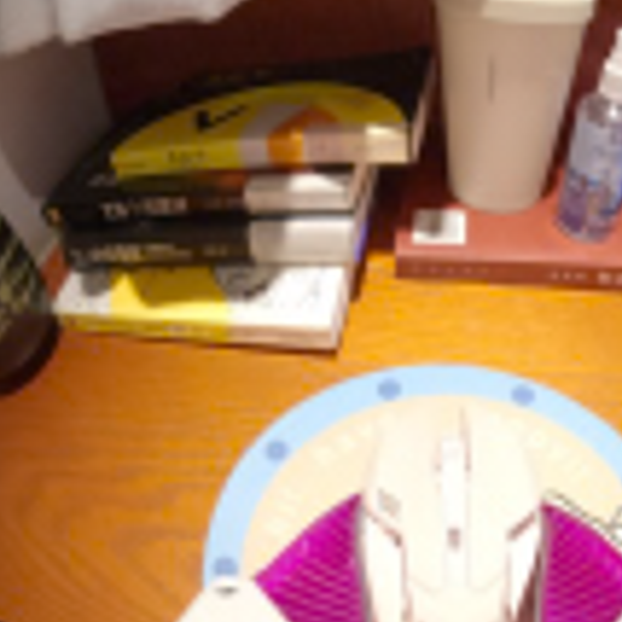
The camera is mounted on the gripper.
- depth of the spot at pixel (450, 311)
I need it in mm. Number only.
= 293
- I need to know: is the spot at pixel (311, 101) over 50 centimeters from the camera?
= No.
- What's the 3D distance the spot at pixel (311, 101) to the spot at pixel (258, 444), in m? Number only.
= 0.210
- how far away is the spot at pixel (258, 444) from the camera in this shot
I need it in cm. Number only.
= 25.4
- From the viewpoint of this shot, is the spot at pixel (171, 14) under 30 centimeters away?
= Yes.
